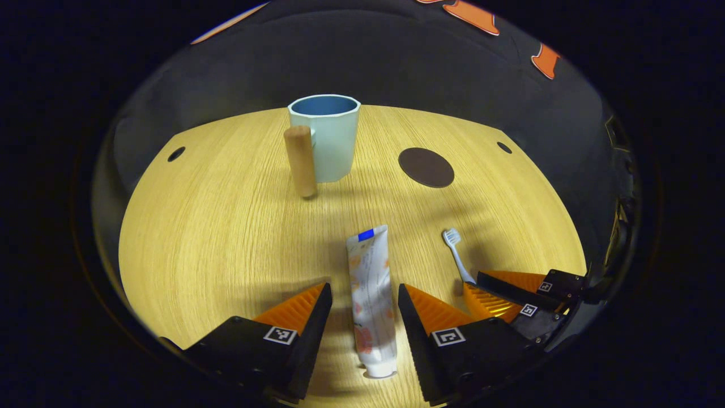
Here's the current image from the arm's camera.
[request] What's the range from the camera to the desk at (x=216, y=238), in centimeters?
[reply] About 17.4 centimeters.
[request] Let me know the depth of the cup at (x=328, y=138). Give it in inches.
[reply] About 6.9 inches.
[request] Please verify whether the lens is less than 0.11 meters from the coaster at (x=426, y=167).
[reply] No.
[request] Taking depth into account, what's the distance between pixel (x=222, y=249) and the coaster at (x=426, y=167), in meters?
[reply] About 0.325 meters.
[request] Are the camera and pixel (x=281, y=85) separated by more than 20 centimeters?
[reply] Yes.
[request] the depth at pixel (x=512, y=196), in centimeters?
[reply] About 27.7 centimeters.
